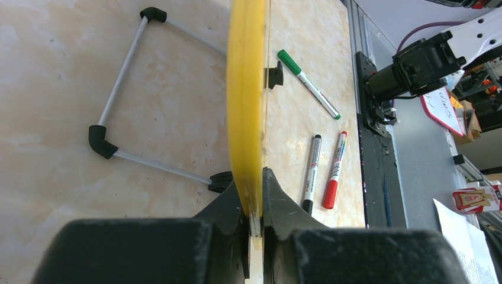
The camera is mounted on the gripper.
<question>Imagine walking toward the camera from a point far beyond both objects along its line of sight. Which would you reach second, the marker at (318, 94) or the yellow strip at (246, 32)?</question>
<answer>the yellow strip</answer>
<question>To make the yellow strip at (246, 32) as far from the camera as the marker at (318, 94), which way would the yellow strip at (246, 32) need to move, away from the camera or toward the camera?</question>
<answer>away from the camera</answer>
